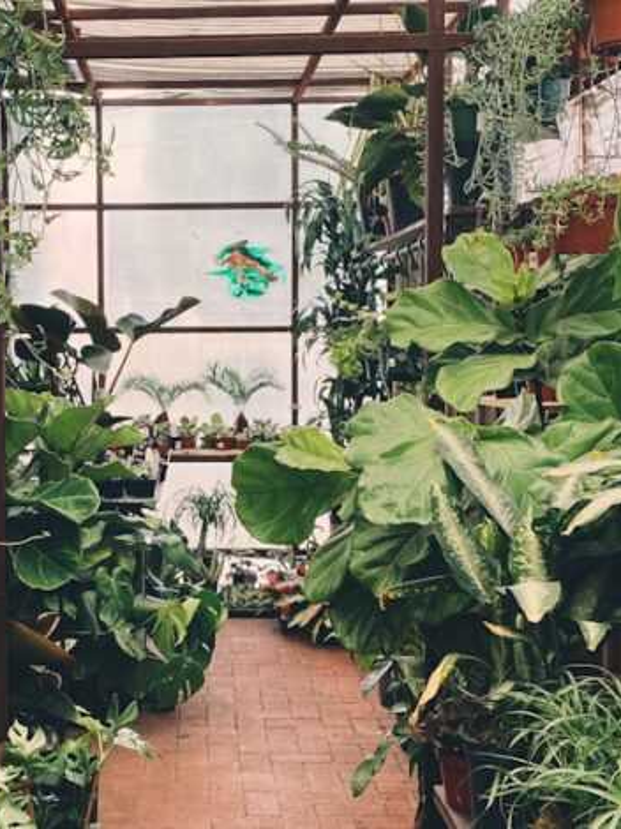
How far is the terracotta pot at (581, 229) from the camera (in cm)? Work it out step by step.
Edge pixels: (554, 241), (615, 241)
Real size ≈ 19.2 cm
Size in the image = 615 − 554 = 61 px
Focal length ≈ 1220 px
Depth = focal length × real size / size in the image = 1220 × 19.2 / 61 = 384.0 cm
